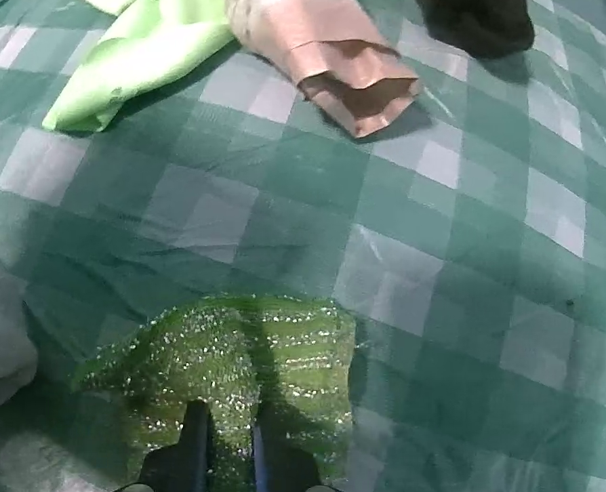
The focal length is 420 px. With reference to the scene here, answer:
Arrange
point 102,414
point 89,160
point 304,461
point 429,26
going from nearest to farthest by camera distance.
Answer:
point 304,461 < point 102,414 < point 89,160 < point 429,26

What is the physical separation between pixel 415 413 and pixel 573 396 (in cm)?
7.4

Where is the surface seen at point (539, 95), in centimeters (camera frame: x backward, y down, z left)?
(-17.9, -8.0, -12.3)

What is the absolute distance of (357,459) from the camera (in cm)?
12.2

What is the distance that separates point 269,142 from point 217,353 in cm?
8.0

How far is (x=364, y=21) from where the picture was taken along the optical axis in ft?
0.425

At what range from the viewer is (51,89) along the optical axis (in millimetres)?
151

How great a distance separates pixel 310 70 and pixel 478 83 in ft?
0.329

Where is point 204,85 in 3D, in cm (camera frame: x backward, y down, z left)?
(-15.7, -6.6, 3.7)

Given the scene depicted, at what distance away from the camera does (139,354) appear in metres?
0.112

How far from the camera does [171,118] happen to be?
0.151 meters

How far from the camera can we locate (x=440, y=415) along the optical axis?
0.129 meters

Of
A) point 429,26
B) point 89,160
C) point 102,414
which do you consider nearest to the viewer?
point 102,414

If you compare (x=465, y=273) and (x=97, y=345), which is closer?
(x=97, y=345)

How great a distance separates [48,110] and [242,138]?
8.6 centimetres

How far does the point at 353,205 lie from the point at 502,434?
9.9 centimetres

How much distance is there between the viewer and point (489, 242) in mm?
150

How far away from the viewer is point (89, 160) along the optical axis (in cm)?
14.2

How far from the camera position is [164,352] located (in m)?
0.112

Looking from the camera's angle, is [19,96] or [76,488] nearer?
[76,488]

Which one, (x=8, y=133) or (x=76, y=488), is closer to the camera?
(x=76, y=488)

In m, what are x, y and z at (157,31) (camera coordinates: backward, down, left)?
(-0.150, -0.091, 0.055)

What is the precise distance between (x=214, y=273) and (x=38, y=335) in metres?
0.066
